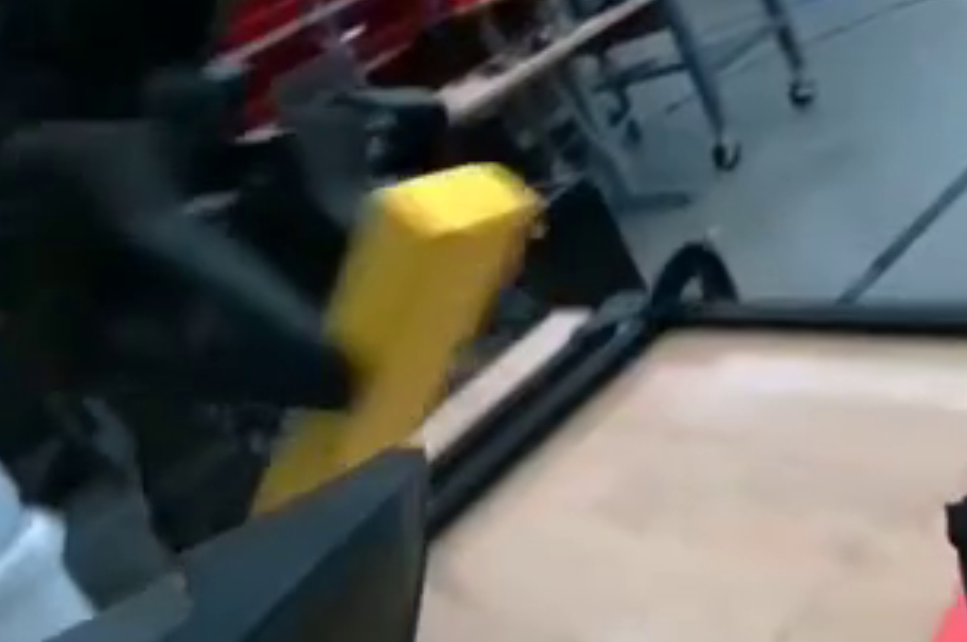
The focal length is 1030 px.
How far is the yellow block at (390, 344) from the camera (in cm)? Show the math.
True size ≈ 2.7 cm
Endpoints: (324, 314), (449, 371)
Apparent size = √((449 - 324)² + (371 - 314)²) = 137 px
Depth = focal length × true size / apparent size = 1030 × 2.7 / 137 = 20.3 cm
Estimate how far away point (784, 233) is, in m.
3.31
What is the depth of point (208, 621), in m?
0.07
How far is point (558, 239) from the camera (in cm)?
289.3
